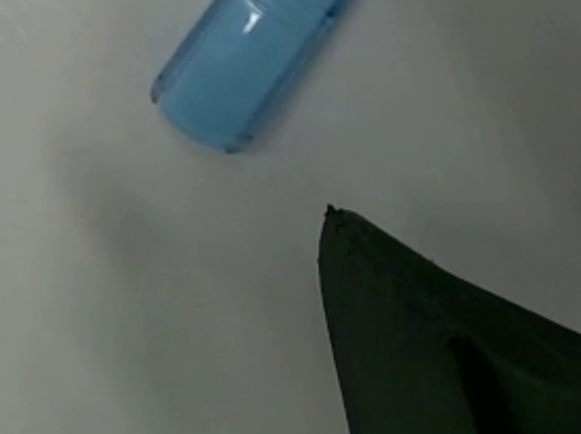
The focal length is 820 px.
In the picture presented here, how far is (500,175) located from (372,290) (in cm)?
9.6

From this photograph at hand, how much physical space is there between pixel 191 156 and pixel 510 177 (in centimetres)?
7.7

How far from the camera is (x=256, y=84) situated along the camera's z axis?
18.7 cm

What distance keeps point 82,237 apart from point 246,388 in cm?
6.1

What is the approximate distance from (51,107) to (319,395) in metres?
0.104

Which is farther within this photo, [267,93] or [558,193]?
[558,193]

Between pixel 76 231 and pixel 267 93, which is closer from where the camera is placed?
pixel 267 93

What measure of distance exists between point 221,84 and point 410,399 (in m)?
0.100

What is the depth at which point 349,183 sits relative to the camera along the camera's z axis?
207mm

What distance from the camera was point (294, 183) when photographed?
0.680 ft

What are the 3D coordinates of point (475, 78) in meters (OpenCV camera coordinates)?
(0.042, -0.033, 0.198)

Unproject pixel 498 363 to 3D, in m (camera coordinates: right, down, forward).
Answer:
(0.019, 0.014, 0.084)

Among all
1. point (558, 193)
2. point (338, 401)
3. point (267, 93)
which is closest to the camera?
point (267, 93)

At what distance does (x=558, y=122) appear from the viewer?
0.665 feet

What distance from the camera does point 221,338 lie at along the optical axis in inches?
8.79

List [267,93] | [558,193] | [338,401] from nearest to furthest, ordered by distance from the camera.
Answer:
[267,93], [558,193], [338,401]

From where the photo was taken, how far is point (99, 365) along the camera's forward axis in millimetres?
226

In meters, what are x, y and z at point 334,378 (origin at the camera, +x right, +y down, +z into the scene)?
(0.011, 0.042, 0.228)

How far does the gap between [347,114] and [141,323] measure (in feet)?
0.257

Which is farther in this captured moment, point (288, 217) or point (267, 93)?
point (288, 217)

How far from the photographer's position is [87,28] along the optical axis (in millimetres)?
191

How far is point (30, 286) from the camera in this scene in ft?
0.712

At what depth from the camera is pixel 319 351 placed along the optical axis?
225 mm
